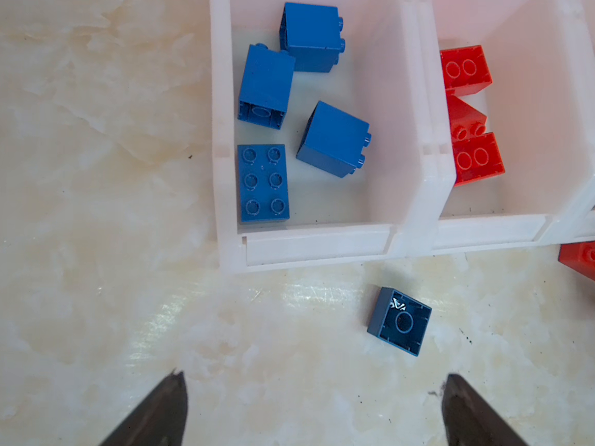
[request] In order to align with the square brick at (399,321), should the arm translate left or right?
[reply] right
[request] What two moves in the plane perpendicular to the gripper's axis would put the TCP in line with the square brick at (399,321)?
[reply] right by 5.8 cm, then down by 9.2 cm
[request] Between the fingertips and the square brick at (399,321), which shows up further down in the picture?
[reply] the fingertips
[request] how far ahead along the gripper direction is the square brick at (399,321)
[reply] 11.3 cm
